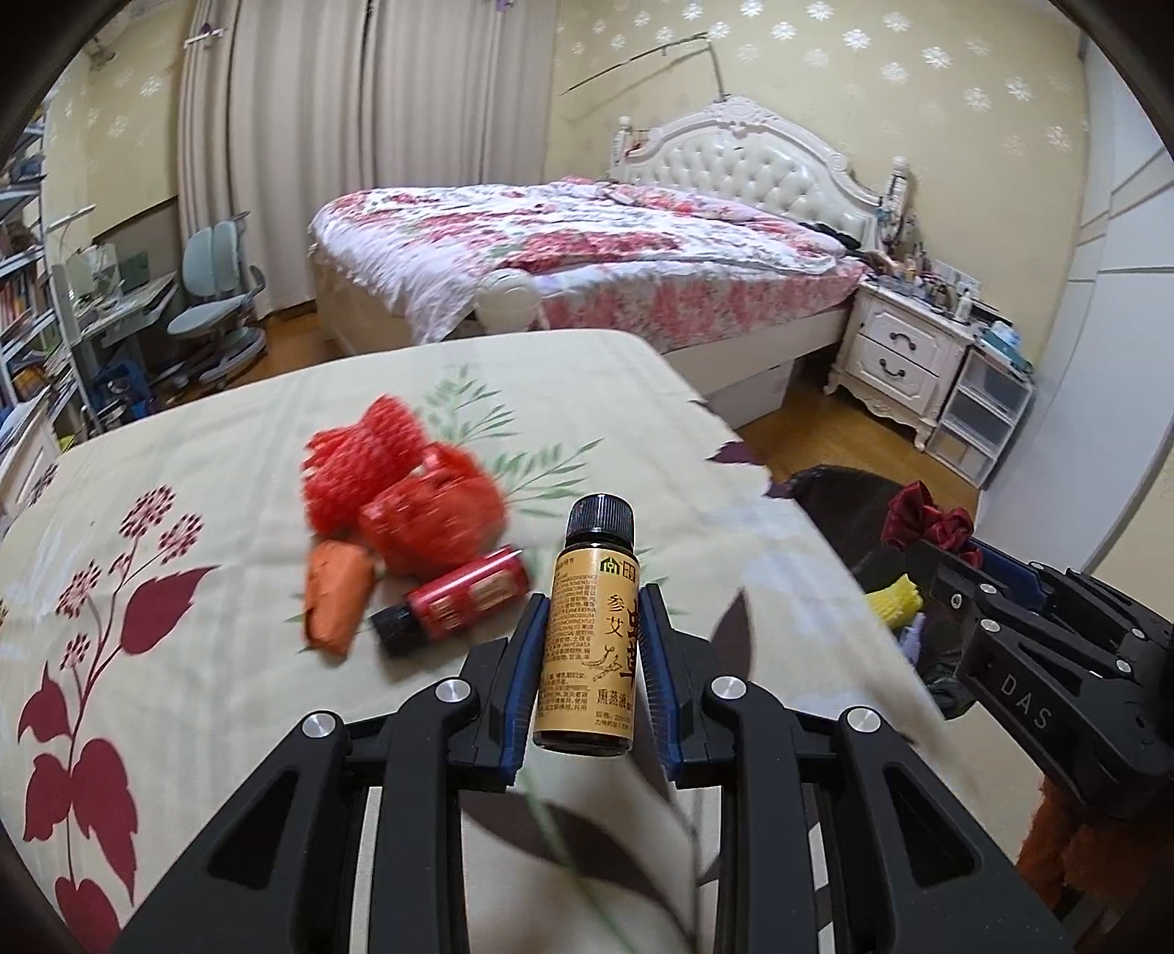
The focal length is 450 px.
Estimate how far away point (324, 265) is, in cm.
133.0
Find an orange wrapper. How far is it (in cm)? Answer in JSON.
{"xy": [337, 602], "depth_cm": 16.7}
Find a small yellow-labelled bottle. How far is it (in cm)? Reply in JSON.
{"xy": [590, 646], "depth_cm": 9.9}
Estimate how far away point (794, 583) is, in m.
0.219
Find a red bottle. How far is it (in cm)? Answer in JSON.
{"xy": [454, 599], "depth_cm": 16.9}
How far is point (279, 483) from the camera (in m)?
0.237
